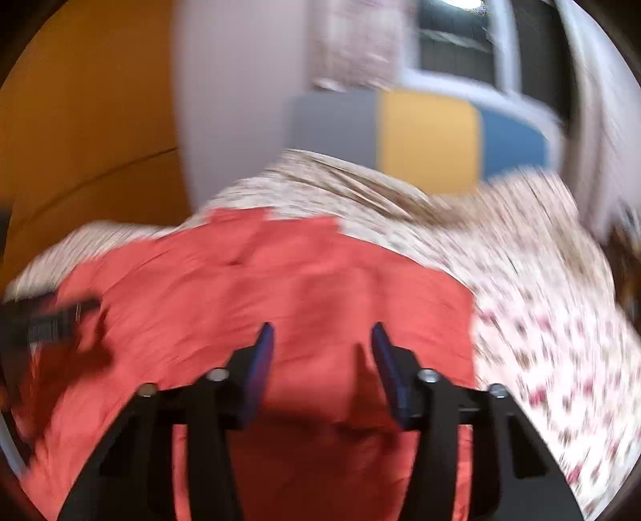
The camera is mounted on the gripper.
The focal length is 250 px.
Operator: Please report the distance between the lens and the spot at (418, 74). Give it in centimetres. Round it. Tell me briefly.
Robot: Roughly 84cm.
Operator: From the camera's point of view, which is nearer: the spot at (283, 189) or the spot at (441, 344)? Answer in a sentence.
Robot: The spot at (441, 344) is in front.
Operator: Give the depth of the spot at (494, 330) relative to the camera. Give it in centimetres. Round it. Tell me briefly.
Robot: 22cm from the camera.
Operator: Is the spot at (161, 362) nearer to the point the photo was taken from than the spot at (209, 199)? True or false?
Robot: True.
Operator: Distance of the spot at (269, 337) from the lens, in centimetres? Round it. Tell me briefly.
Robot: Around 12cm.
